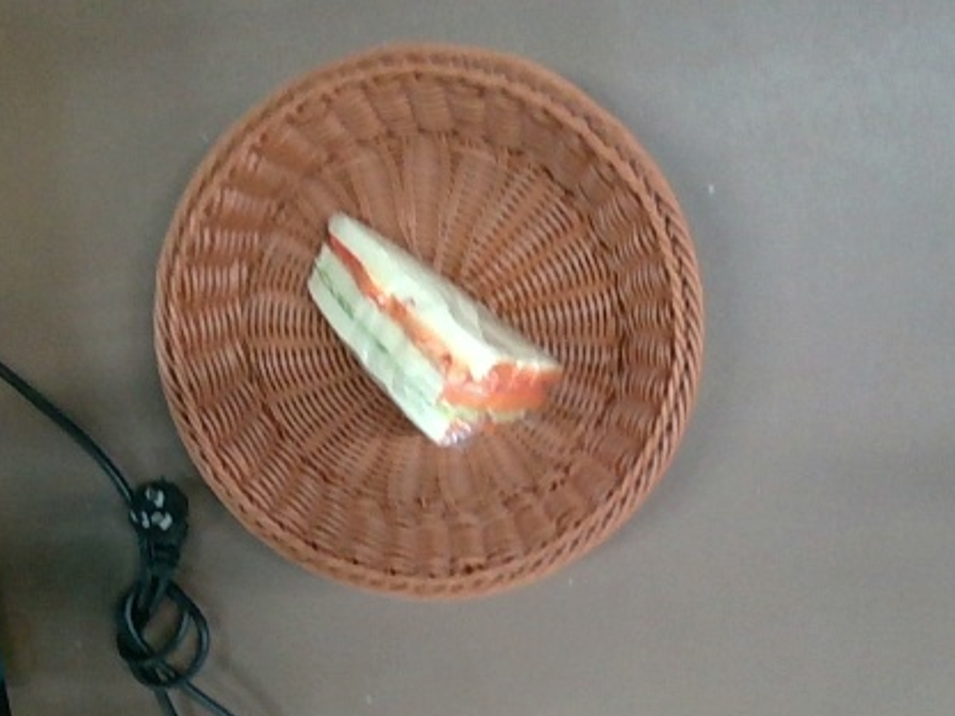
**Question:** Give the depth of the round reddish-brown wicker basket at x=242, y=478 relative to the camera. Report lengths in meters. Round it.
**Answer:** 0.51m.

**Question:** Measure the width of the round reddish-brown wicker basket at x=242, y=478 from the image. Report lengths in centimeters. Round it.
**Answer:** 29cm.

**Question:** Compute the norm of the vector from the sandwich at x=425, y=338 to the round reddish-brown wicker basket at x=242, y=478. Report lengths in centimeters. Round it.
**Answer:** 16cm.

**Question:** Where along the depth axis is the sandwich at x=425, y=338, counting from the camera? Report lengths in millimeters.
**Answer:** 420mm.

